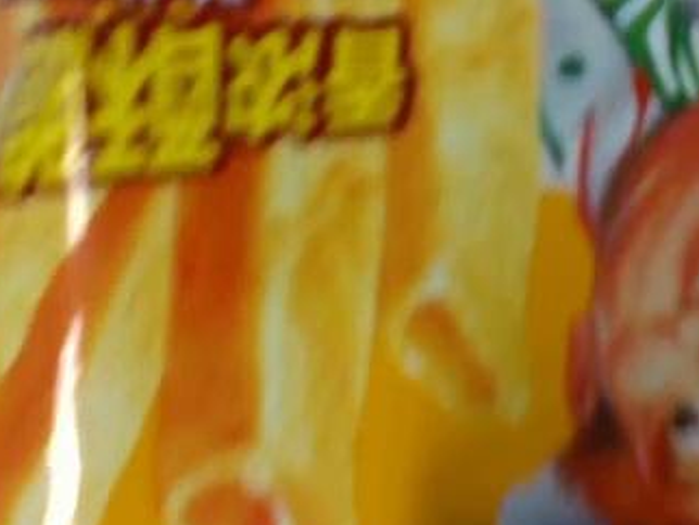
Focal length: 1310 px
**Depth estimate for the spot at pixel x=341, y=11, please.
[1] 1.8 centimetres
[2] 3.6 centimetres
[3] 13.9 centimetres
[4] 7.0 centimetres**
3

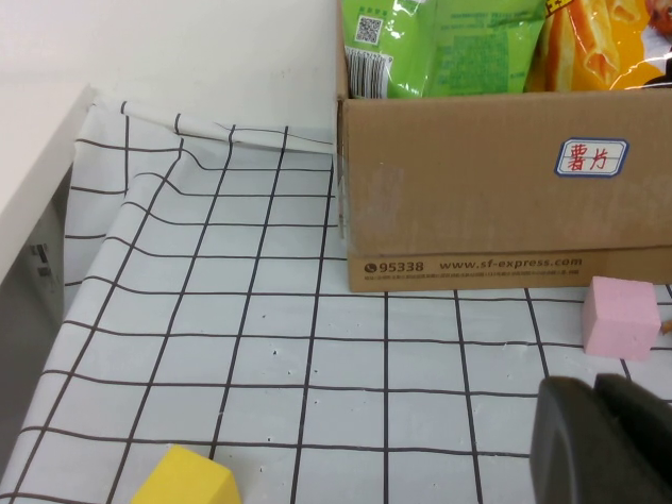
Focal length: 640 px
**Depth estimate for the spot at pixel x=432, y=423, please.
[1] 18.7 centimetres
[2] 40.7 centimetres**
2

